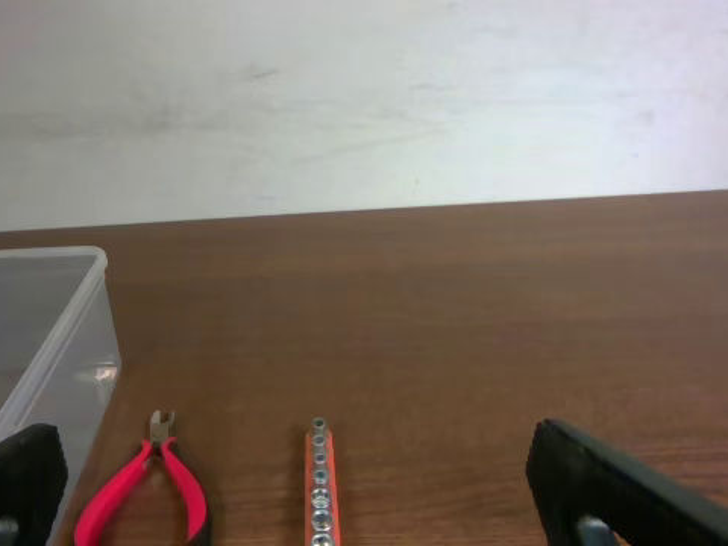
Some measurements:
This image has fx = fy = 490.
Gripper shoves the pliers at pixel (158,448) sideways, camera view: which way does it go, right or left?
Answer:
Left
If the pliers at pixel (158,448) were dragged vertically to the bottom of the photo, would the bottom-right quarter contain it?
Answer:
No
